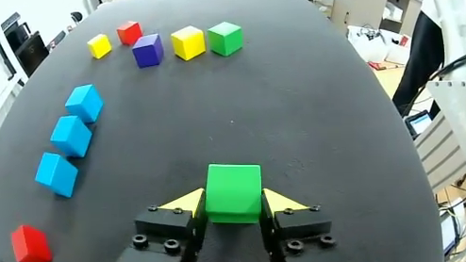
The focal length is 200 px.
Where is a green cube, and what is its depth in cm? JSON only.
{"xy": [224, 36], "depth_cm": 21.6}
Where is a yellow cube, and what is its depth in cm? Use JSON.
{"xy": [189, 39], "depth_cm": 21.9}
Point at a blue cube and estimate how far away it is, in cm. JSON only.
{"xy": [84, 103], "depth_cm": 16.4}
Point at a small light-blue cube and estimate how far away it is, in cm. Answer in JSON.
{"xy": [71, 136], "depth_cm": 13.9}
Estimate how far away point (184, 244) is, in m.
0.063
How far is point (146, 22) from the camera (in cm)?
34.5
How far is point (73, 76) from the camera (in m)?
0.250
